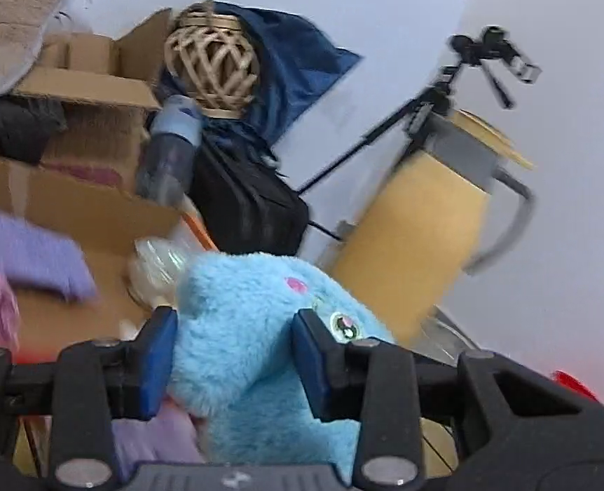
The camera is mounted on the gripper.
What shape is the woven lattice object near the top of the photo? It is rounded, like a small barrel or lantern, with an open crisscross weave.
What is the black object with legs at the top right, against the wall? It looks like a black tripod.
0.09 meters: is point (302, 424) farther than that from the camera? yes
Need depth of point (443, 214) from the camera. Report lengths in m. 0.550
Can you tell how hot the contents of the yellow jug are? No, I can't tell the temperature of anything inside the jug from this photo.
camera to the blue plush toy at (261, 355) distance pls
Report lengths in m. 0.149
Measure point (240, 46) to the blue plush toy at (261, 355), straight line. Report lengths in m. 0.853
